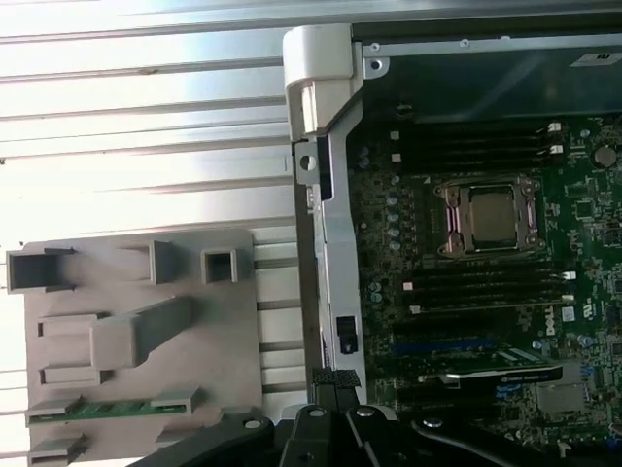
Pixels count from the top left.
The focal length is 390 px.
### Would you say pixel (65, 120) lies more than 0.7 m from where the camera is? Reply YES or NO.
NO.

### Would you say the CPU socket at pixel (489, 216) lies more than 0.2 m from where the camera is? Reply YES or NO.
YES.

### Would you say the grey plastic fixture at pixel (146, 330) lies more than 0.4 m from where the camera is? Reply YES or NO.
NO.

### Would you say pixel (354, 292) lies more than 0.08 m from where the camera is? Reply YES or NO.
YES.

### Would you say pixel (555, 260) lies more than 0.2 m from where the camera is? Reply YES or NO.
YES.

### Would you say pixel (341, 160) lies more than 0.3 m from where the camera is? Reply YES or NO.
NO.

